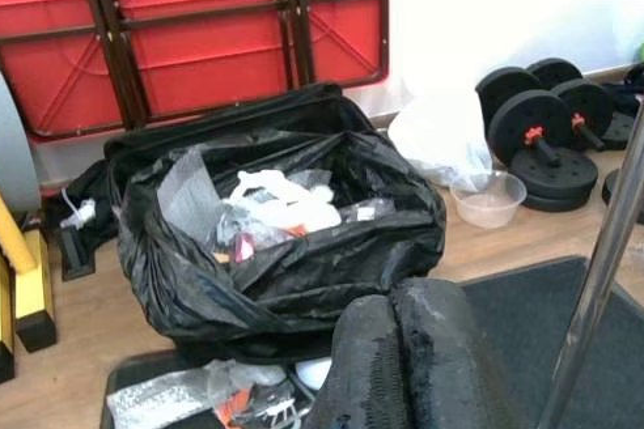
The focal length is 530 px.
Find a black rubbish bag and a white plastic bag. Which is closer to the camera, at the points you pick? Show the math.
Black rubbish bag: at (266, 309), depth ≈ 72.1 cm
White plastic bag: at (437, 130), depth ≈ 129.9 cm
Depths: 72.1 < 129.9
Answer: black rubbish bag
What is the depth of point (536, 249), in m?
1.123
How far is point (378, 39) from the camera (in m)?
1.321
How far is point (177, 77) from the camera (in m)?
1.187
